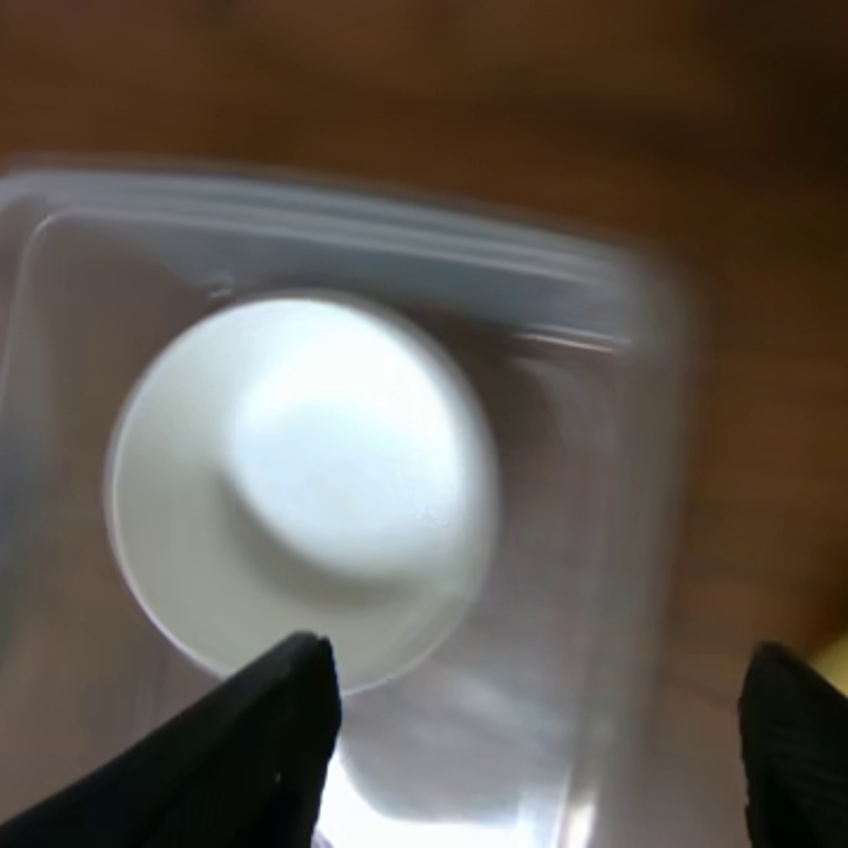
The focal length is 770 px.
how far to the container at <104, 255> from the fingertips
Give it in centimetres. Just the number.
29.4
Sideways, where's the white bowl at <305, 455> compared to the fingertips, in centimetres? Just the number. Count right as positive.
-7.7
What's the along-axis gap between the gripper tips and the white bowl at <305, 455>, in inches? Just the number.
6.2
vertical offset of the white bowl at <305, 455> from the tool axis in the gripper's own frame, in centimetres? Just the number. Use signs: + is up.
-4.7
